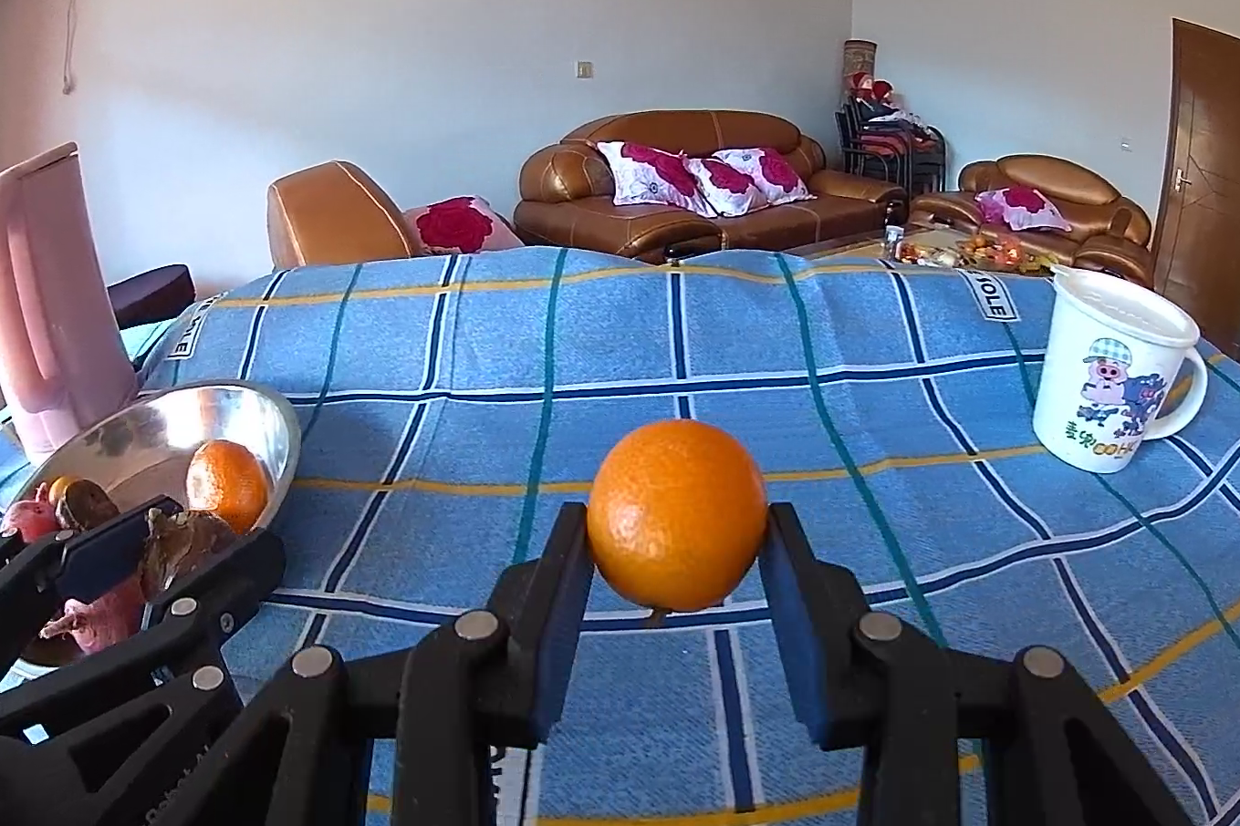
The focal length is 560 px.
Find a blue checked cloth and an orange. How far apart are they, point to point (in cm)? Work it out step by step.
Blue checked cloth: at (896, 423), depth ≈ 30.9 cm
Orange: at (678, 497), depth ≈ 10.2 cm
Offset in the image plane ≈ 13.0 cm
Depth offset = 30.9 − 10.2 = 20.7 cm
Distance = √(offset in the image plane² + depth offset²) = √(13.0² + 20.7²) = 24.4 cm
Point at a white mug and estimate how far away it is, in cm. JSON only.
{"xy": [1120, 345], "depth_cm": 22.3}
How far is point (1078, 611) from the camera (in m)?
0.174
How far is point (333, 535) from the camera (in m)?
0.219
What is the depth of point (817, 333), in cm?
34.7
